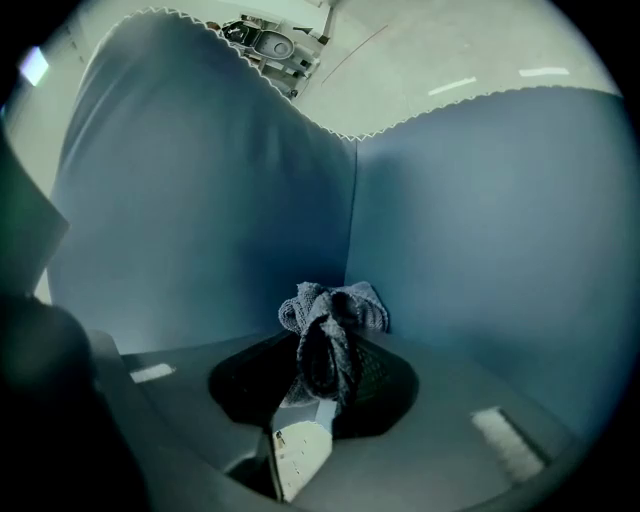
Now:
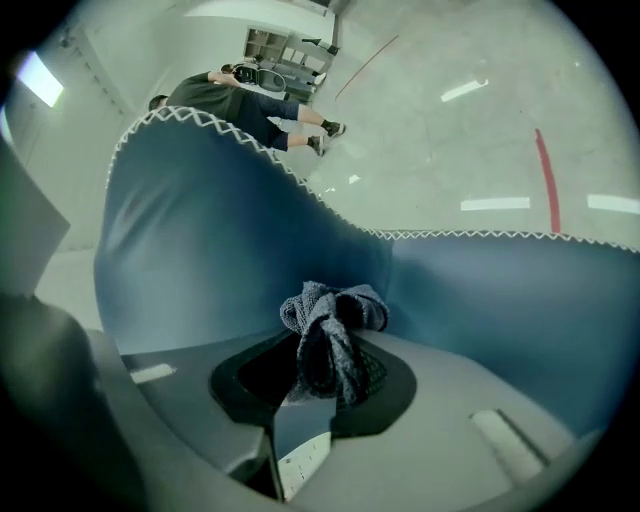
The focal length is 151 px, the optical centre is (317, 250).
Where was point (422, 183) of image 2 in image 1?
hidden
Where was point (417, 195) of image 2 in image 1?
hidden
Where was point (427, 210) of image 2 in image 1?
hidden
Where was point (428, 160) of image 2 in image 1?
hidden
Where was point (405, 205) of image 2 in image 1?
hidden
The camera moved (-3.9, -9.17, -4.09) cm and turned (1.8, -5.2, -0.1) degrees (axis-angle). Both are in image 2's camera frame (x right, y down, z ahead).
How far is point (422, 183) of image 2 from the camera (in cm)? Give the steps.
In image 1: hidden, so can't triangulate
Depth by eye ≈ 48.6 cm
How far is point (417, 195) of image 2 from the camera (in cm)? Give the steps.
In image 1: hidden, so can't triangulate
Depth by eye ≈ 50.8 cm
